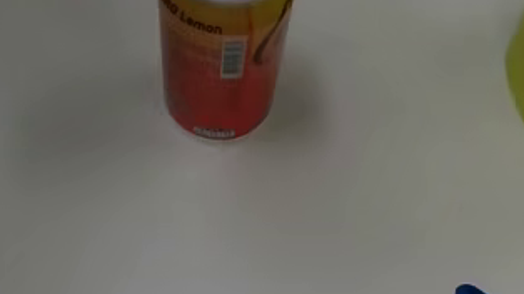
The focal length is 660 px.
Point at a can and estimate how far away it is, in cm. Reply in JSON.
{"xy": [222, 2], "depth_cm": 28.7}
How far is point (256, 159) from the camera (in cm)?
38.2
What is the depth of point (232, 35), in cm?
29.6
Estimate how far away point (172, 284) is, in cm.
34.1
